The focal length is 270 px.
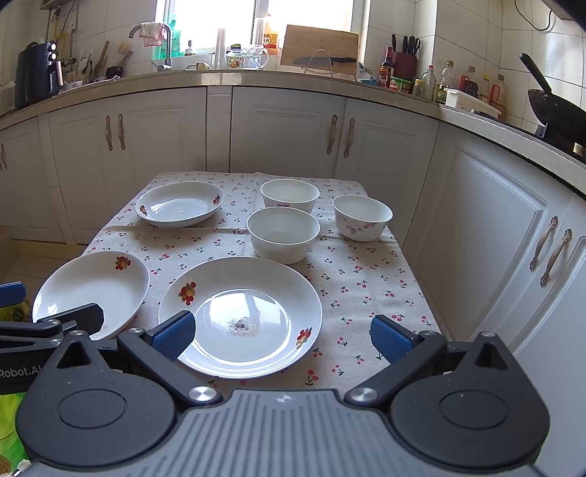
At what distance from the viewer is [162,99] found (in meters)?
0.772

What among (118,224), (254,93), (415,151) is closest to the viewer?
(118,224)

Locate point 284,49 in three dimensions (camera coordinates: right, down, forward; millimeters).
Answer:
(2, -942, 1020)

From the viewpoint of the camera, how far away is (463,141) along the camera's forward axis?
702 millimetres

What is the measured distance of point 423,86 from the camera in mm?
928

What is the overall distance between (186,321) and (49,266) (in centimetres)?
156.7

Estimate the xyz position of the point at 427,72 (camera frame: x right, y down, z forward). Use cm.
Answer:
(62.8, -78.0, 87.7)

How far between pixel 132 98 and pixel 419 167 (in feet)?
3.640

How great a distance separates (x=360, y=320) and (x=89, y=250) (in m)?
0.457

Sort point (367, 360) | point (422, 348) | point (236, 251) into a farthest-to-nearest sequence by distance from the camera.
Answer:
point (236, 251)
point (367, 360)
point (422, 348)

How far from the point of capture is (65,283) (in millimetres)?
305

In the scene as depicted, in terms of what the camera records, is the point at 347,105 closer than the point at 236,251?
No

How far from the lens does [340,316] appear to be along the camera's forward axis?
33.1 centimetres

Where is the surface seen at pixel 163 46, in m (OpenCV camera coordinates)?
(-0.571, -0.977, 0.931)

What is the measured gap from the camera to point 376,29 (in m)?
0.987

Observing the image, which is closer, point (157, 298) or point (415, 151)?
point (157, 298)

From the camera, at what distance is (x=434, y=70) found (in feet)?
2.889

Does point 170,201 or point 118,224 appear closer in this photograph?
point 118,224

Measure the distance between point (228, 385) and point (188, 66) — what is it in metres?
1.387

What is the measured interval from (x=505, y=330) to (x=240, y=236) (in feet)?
2.236

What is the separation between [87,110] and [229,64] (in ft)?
2.206

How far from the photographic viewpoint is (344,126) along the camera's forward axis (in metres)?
0.854

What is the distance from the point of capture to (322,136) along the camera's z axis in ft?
2.889
